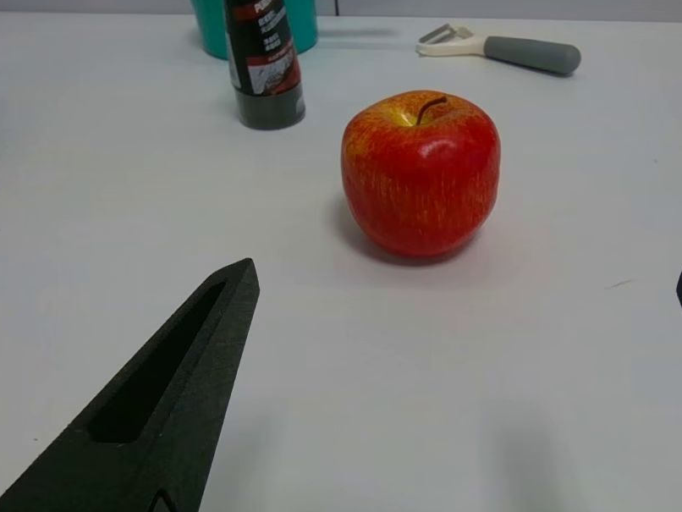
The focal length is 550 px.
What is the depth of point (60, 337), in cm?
24.5
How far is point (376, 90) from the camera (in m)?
0.436
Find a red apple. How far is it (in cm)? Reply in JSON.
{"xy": [420, 157], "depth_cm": 23.6}
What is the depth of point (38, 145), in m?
0.374
